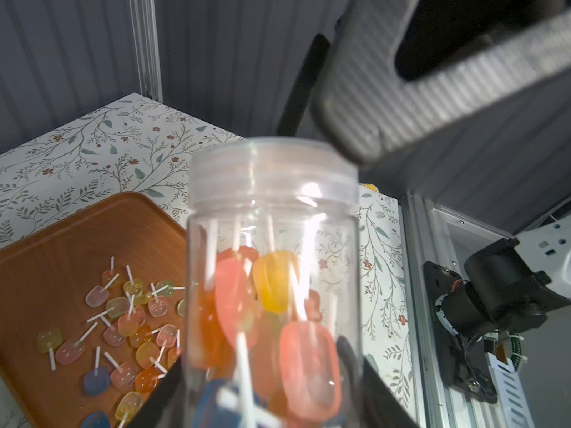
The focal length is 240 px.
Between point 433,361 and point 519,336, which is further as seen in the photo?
point 519,336

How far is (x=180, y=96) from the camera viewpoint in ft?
2.091

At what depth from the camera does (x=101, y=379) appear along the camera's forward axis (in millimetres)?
228

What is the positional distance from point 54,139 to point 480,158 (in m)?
0.865

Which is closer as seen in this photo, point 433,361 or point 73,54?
point 433,361

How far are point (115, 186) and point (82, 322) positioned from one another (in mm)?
216

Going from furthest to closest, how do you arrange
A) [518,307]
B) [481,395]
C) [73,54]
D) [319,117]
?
[73,54]
[481,395]
[518,307]
[319,117]

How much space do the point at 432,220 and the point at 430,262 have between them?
0.150m

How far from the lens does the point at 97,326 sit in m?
0.256

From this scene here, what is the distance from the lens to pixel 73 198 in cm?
35.0

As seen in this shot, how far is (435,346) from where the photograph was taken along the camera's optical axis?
0.371m

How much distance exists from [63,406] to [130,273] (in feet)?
0.439

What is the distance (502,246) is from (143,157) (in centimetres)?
58.5

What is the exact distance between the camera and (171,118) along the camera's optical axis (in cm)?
55.6

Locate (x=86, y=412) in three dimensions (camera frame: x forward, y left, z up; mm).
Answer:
(212, 188, -174)

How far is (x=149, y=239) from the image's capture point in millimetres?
341

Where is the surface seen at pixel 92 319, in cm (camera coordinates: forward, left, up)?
(25.3, 21.6, -11.1)

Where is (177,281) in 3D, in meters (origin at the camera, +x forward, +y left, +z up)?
(0.315, 0.147, -0.086)

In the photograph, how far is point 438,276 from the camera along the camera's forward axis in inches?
18.26

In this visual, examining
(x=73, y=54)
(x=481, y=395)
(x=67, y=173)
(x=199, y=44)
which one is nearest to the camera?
(x=481, y=395)

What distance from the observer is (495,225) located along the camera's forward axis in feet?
2.131

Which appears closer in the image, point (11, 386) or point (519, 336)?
point (11, 386)

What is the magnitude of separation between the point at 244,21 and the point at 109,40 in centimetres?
29.2
